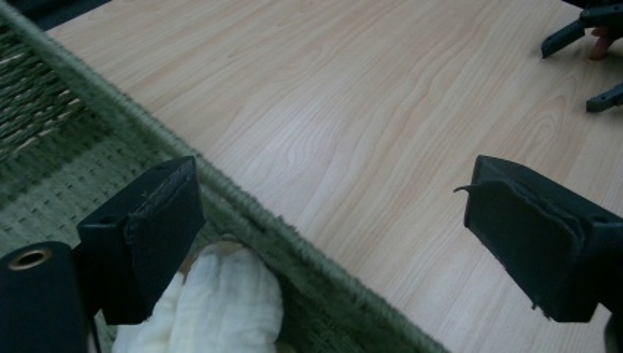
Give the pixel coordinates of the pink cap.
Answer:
Not in this picture.
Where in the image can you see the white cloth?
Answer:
(222,302)
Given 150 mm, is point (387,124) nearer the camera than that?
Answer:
No.
